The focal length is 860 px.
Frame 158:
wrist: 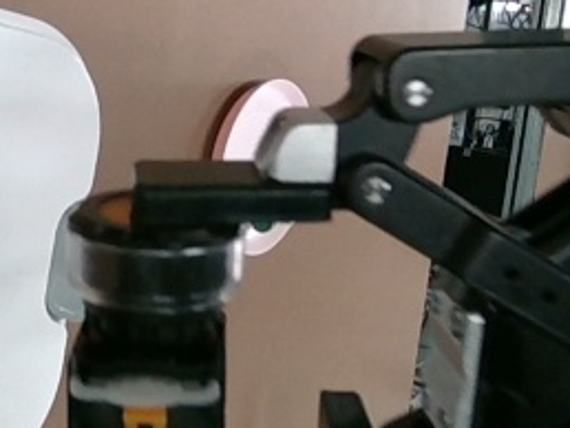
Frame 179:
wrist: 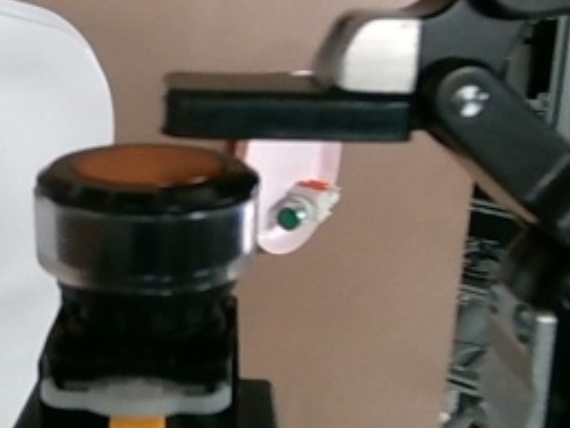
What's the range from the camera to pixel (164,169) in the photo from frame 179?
0.125 metres
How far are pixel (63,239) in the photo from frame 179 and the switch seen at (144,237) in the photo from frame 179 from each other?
0.011 metres
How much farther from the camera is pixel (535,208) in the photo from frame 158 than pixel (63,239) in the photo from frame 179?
0.074 metres
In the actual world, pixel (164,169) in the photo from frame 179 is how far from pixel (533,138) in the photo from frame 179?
0.057 metres
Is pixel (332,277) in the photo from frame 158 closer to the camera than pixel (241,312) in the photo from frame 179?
no
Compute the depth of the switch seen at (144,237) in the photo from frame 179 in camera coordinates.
0.110 metres
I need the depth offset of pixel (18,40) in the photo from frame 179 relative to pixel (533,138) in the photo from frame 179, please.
0.216 metres
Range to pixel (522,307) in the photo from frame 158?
0.168 metres
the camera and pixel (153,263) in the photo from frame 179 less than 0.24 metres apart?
yes
